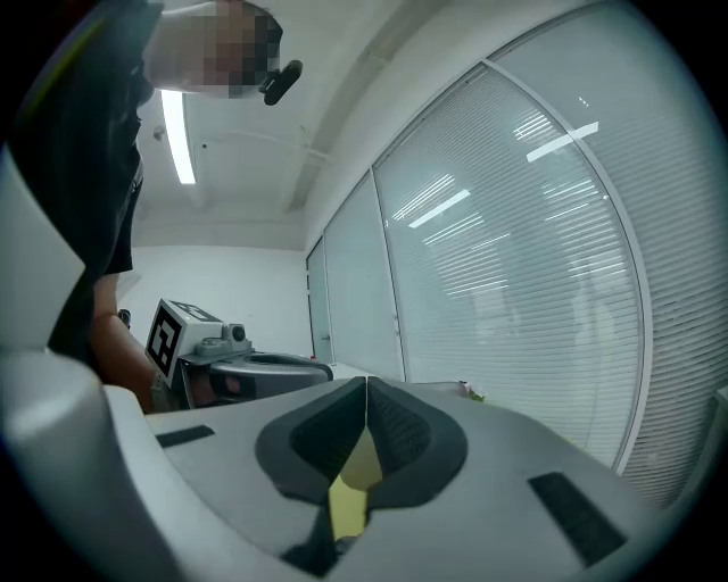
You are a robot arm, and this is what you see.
Prompt: Give the depth of pixel column 261, row 166 relative to the camera. Report lengths in m.
Response: 2.02 metres

Prompt: Where along the depth axis is pixel column 287, row 315, counting from the camera, in m?
Response: 2.55 metres

Prompt: Is distance camera to pixel column 308, row 265 smaller than 1.6 metres?
Response: no

Prompt: How far does the camera sit from pixel column 312, row 172, in m?
Response: 2.35 metres

Prompt: Let me know the depth of pixel column 358, row 171. Report lengths in m.
Response: 1.34 metres

Prompt: Tell me the distance from the camera to pixel column 394, row 334. Report lengths in m.
Response: 1.03 metres

